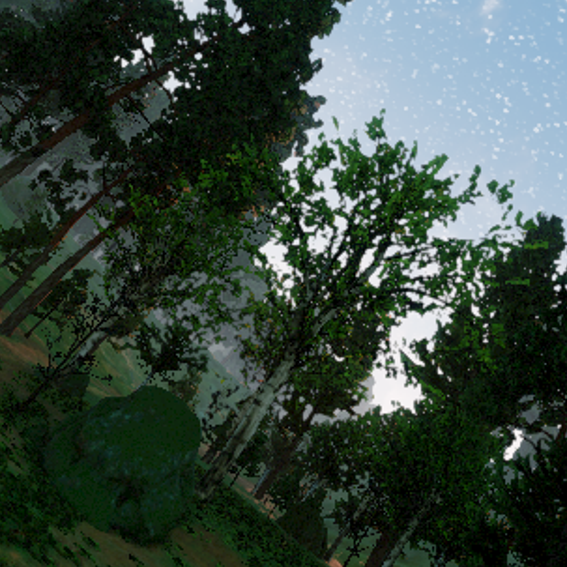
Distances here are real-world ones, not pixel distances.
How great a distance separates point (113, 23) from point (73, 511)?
3646 centimetres

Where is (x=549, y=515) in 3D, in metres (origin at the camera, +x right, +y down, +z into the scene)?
(10.45, 8.87, 23.42)

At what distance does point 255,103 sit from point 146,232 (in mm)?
12681

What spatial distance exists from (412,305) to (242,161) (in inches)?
458

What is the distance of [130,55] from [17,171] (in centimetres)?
1243

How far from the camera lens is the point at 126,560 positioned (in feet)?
71.7

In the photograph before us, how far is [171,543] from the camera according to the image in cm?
2554

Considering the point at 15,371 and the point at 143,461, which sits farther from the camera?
the point at 15,371

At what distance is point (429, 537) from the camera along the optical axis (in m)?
31.9

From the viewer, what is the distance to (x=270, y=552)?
93.6ft

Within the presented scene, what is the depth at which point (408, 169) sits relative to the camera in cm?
3261

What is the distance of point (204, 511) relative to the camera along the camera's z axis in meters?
29.2

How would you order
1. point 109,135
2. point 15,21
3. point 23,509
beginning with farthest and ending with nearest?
point 15,21, point 109,135, point 23,509

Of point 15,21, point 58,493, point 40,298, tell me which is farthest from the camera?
point 15,21

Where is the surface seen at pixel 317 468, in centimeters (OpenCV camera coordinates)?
(313, 1477, 5121)

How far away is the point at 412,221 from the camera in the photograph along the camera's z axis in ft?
86.9

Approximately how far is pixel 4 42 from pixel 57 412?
25448mm

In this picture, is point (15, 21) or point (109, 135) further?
point (15, 21)

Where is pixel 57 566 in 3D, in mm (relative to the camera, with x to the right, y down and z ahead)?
(-5594, 7008, 17003)

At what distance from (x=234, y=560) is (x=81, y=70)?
33.5 metres

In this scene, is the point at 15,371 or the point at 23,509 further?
the point at 15,371

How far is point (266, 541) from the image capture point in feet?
97.3

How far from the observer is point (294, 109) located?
46.5m
